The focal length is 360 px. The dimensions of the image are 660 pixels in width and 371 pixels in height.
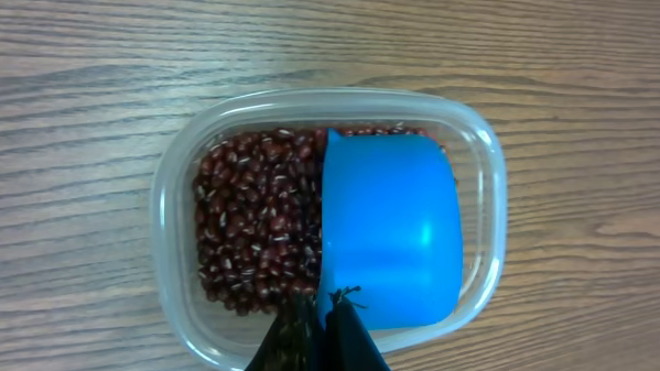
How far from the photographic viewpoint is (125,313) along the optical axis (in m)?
0.196

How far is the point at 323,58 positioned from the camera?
0.697 ft

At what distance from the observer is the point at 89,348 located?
19.2cm

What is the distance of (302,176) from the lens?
0.550ft

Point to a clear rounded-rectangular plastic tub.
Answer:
[479,152]

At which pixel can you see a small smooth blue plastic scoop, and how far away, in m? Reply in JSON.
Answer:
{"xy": [391, 229], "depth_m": 0.115}

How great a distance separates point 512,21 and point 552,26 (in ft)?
0.119

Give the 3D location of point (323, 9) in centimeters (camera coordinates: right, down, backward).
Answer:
(-0.4, -10.4, -20.9)

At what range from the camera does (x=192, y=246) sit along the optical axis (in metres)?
0.164

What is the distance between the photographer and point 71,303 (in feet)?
0.613

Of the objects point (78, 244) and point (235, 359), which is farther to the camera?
point (78, 244)

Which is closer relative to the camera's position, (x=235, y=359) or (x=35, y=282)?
(x=235, y=359)

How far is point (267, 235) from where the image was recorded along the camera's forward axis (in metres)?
0.162

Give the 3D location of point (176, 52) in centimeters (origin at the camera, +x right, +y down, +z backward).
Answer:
(-8.2, -7.1, -18.9)

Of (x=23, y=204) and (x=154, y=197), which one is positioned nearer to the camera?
(x=154, y=197)

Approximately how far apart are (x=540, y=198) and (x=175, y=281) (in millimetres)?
261

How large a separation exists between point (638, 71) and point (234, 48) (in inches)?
12.57

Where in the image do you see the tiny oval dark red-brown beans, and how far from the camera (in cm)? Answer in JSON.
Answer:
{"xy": [253, 225], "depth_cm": 16.2}

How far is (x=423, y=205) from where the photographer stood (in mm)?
120

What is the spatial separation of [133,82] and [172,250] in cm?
10.3
